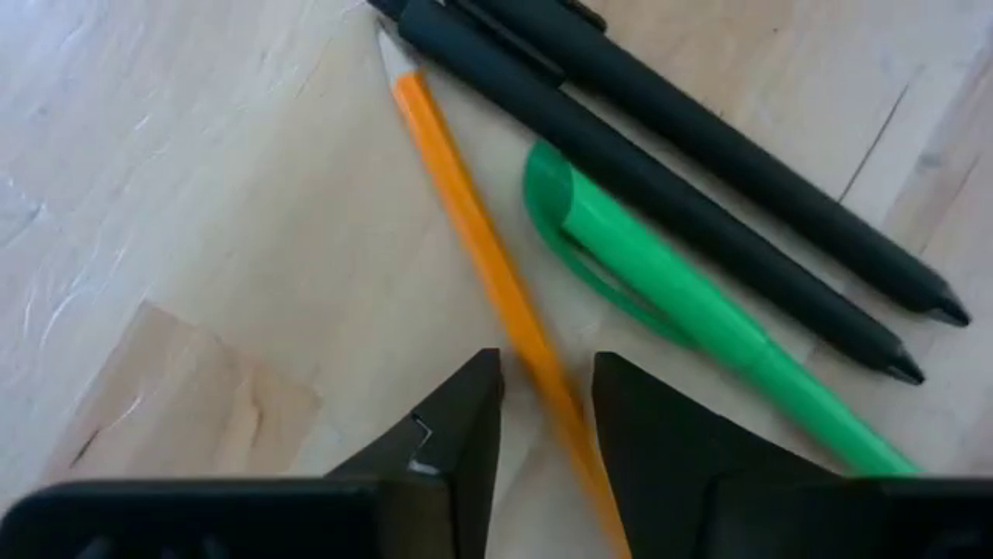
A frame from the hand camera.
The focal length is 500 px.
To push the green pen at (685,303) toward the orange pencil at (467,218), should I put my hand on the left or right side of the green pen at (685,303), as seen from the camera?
right
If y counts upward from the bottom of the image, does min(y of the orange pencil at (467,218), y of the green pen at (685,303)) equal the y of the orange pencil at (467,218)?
no
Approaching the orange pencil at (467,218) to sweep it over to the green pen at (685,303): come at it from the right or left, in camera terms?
left
